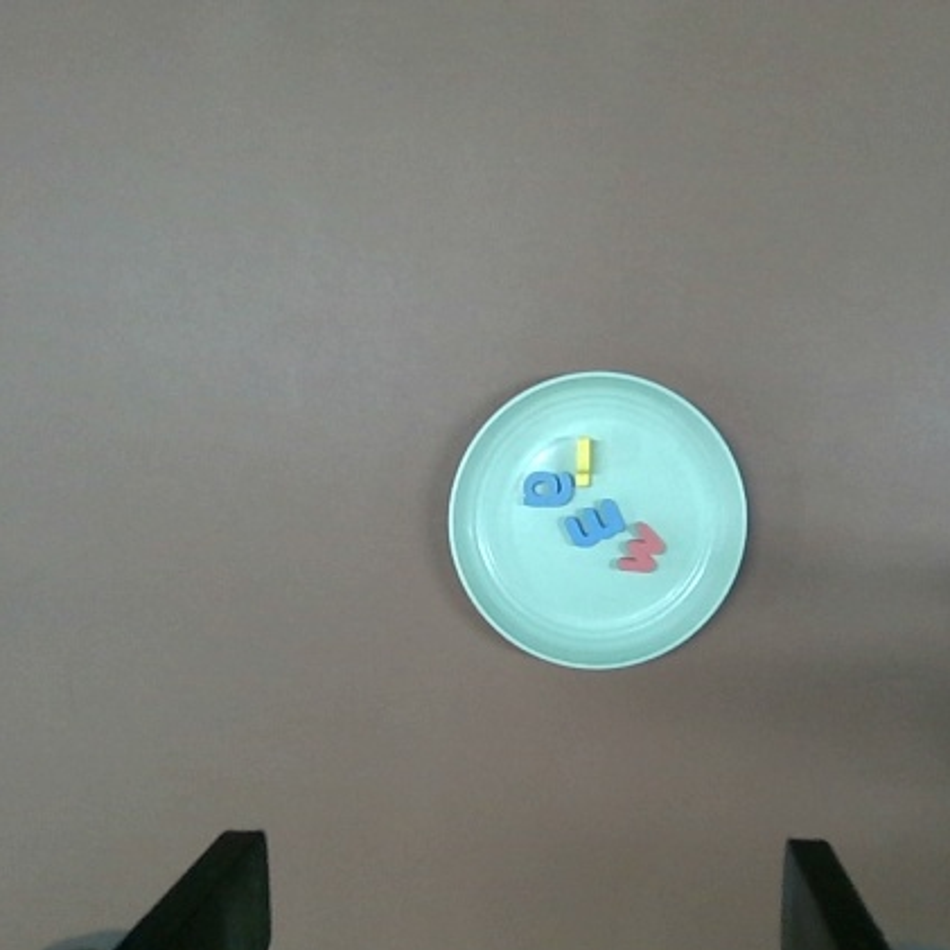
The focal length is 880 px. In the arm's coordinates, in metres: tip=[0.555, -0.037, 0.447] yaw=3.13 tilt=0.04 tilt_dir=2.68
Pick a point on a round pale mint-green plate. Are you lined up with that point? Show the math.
Round pale mint-green plate: pixel (553, 596)
Where the gripper would land: (545, 573)
Gap right in the picture ≈ 0.006 m
Gap up in the picture ≈ -0.017 m
Picture right, in the arm's axes = (cos(yaw), sin(yaw)) = (cos(3.13), sin(3.13)) = (-1.000, 0.012)
Picture up, in the arm's axes = (-sin(yaw), cos(yaw)) = (-0.012, -1.000)
Move = gap right × picture right + gap up × picture up = 0.006 × (-1.000, 0.012) + (-0.017) × (-0.012, -1.000) = (-0.006, 0.017) m
Target = tip + move = (0.555, -0.037) + (-0.006, 0.017) = (0.549, -0.020) m
Length of the move = √((-0.006)² + 0.017²) = 0.018 m
Lined up (within 0.02 m)? 0.018 < 0.02, so yes
